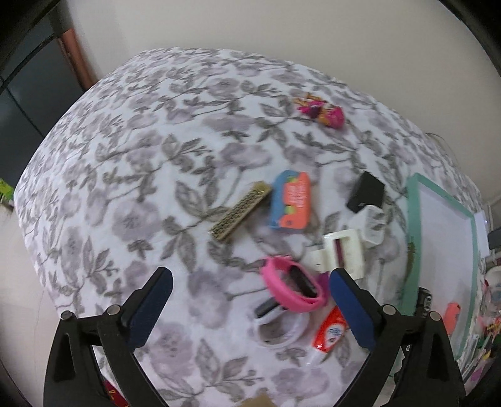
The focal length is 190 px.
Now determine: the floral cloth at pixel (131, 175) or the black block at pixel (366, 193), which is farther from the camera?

floral cloth

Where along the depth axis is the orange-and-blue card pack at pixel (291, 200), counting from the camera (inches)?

8.0

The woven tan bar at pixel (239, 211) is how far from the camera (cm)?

20.0

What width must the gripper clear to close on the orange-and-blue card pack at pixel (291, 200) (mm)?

44

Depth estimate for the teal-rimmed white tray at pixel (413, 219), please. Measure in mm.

204

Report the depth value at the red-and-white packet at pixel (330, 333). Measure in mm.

156

